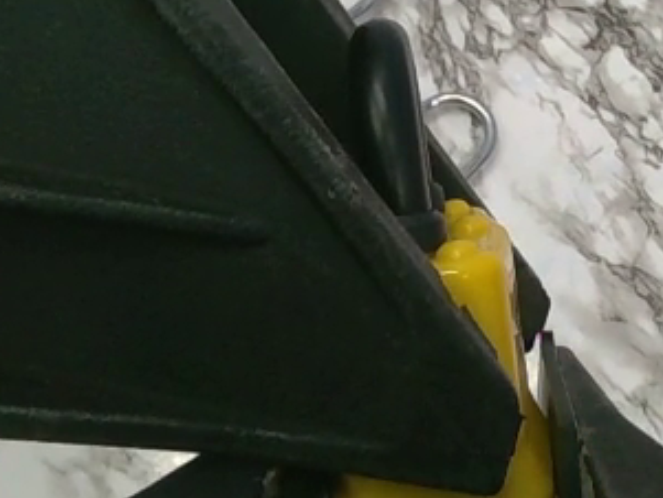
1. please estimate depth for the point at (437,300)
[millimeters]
Approx. 92mm.
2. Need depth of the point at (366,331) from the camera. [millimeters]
Approx. 93mm.
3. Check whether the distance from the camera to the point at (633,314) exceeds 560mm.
No.
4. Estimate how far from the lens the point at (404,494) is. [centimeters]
Approx. 10.1cm.
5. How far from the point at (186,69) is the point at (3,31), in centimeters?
Approx. 1.8cm.
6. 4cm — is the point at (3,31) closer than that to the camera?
No.
